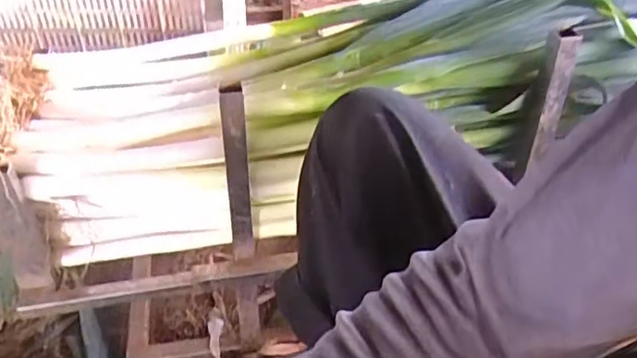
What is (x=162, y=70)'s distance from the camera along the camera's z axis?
85.2cm

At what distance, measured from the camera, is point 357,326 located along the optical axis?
32.8cm

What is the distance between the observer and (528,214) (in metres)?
0.316

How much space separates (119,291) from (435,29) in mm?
497

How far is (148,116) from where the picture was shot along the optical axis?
2.341ft

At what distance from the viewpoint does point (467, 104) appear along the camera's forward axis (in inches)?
27.63

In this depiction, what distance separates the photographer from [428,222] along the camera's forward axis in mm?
536

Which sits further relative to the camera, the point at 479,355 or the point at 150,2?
the point at 150,2

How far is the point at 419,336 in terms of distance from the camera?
322mm

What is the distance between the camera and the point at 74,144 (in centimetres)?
70.7

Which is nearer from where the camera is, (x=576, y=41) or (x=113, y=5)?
(x=576, y=41)

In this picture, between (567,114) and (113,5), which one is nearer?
(567,114)

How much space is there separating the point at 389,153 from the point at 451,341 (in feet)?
0.713

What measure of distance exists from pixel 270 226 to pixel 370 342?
45.5 cm

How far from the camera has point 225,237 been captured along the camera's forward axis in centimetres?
76.3

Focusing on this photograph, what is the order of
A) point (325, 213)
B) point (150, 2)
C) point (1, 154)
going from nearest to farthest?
1. point (325, 213)
2. point (1, 154)
3. point (150, 2)

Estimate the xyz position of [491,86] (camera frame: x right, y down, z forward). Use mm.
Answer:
(197, -105, 685)

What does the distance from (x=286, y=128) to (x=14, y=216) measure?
304 millimetres

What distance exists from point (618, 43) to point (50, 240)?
0.697 metres

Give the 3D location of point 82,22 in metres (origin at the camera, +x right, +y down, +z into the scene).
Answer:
(-0.487, -0.322, 1.251)

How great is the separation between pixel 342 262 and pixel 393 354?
0.275 metres

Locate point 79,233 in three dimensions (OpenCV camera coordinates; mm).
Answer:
(-287, 66, 726)

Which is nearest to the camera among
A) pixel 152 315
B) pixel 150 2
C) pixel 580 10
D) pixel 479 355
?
pixel 479 355
